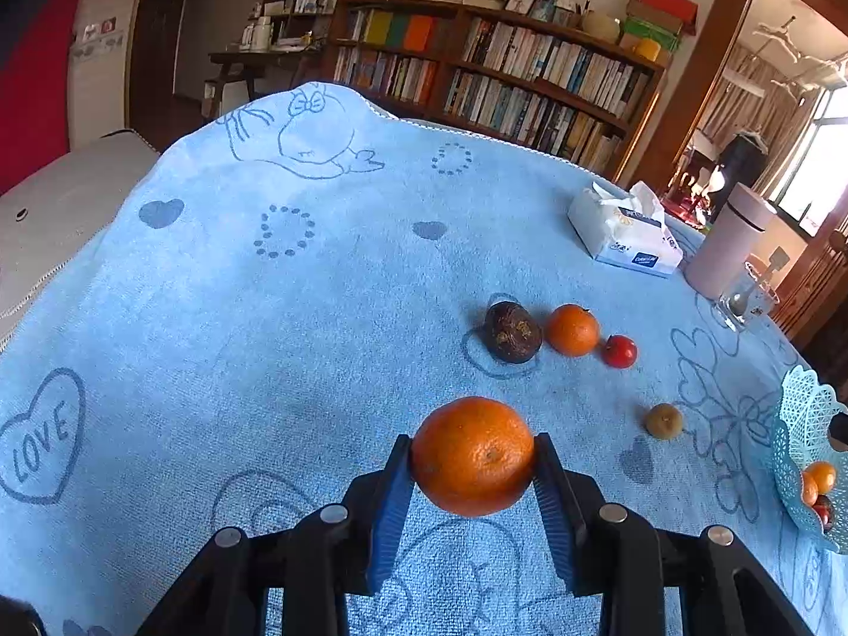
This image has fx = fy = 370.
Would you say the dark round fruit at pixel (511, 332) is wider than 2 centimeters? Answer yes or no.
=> yes
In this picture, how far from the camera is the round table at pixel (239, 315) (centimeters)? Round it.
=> ~19 centimeters
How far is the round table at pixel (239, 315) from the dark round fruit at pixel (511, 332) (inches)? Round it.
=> ~7 inches
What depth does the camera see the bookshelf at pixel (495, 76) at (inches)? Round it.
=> ~45 inches
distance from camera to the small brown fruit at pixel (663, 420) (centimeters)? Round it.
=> ~23 centimeters
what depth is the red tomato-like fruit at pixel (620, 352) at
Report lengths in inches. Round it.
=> ~10 inches
